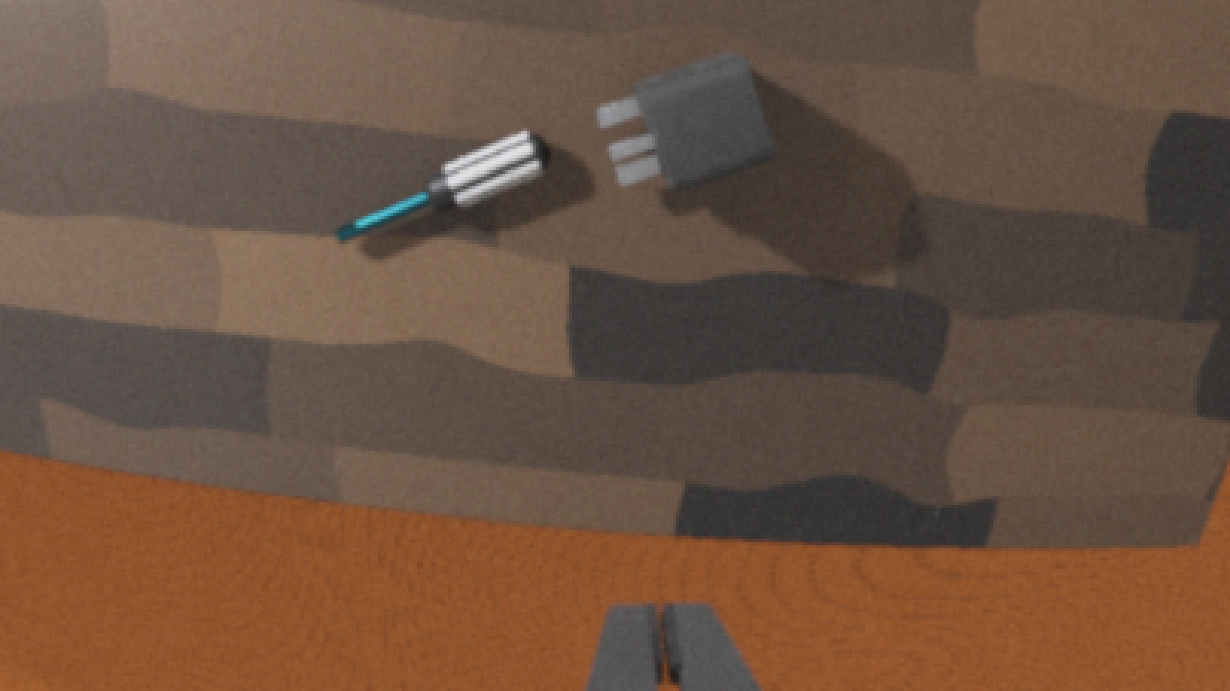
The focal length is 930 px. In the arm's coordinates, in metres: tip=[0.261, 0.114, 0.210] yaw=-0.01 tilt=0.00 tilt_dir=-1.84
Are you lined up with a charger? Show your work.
Charger: pixel (695, 123)
Where the gripper would land: (603, 238)
Error right in the image ≈ 0.029 m
Error up in the image ≈ 0.048 m
Image right, in the arm's axes = (cos(yaw), sin(yaw)) = (cos(-0.01), sin(-0.01)) = (1.000, -0.010)
Image up, in the arm's axes = (-sin(yaw), cos(yaw)) = (0.010, 1.000)
Move = error right × image right + error up × image up = 0.029 × (1.000, -0.010) + 0.048 × (0.010, 1.000) = (0.029, 0.048) m
New position = tip + move = (0.261, 0.114) + (0.029, 0.048) = (0.290, 0.162) m
Length of the move = √(0.029² + 0.048²) = 0.056 m
Lined up (within 0.02 m)? 0.056 ≥ 0.02, so no
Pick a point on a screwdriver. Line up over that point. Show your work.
Screwdriver: pixel (464, 181)
Where the gripper would land: (603, 238)
Error right in the image ≈ -0.049 m
Error up in the image ≈ 0.026 m
Image right, in the arm's axes = (cos(yaw), sin(yaw)) = (cos(-0.01), sin(-0.01)) = (1.000, -0.010)
Image up, in the arm's axes = (-sin(yaw), cos(yaw)) = (0.010, 1.000)
Move = error right × image right + error up × image up = -0.049 × (1.000, -0.010) + 0.026 × (0.010, 1.000) = (-0.049, 0.026) m
New position = tip + move = (0.261, 0.114) + (-0.049, 0.026) = (0.212, 0.140) m
Length of the move = √((-0.049)² + 0.026²) = 0.055 m
Already lined up (within 0.02 m)? 0.055 ≥ 0.02, so no
